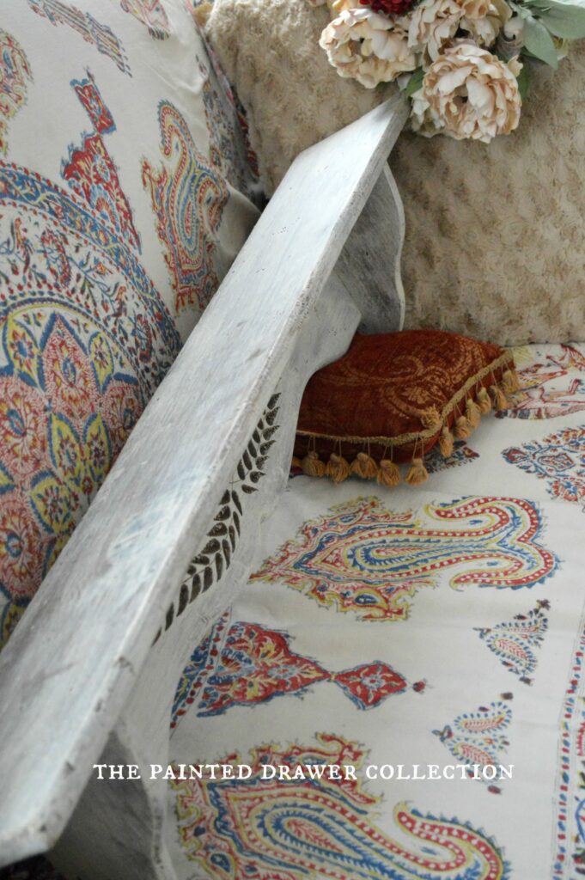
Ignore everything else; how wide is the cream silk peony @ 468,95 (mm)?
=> 93 millimeters
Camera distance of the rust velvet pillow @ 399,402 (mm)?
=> 1187 millimeters
